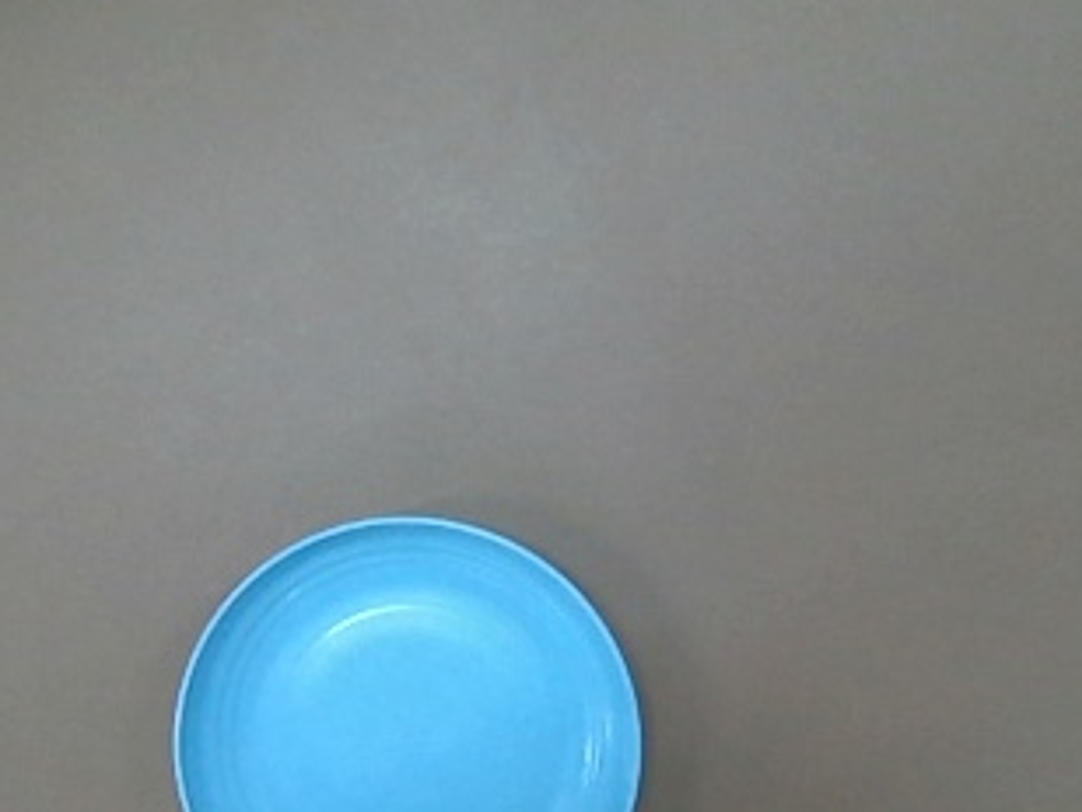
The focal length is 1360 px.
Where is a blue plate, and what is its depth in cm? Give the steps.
Location: (407, 712)
Endpoints: (176, 747), (639, 747)
Apparent size = 639 − 176 = 463 px
True size ≈ 19.6 cm
Depth = focal length × true size ÷ apparent size = 1360 × 19.6 ÷ 463 = 57.6 cm
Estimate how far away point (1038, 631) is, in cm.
58.3
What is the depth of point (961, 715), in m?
0.59
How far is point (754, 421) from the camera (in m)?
0.58
